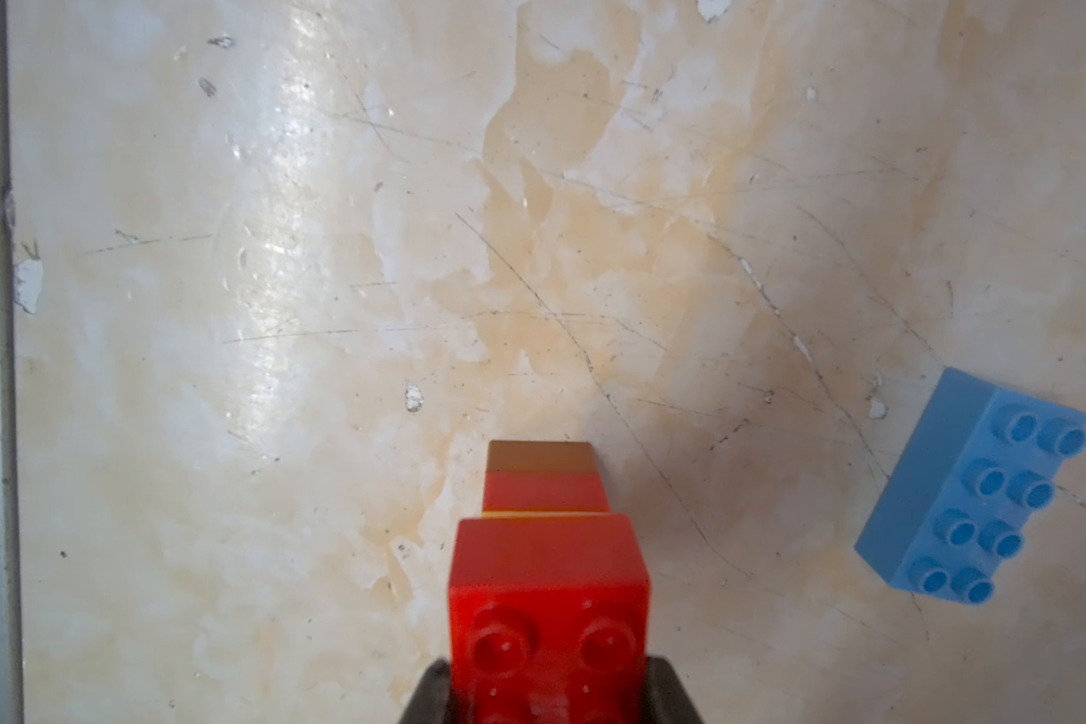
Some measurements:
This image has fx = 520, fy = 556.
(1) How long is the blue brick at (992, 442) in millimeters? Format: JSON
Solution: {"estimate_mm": 63}
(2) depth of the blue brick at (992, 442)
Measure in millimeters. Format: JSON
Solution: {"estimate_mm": 152}
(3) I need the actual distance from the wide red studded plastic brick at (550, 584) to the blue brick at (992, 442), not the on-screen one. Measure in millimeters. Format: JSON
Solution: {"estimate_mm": 150}
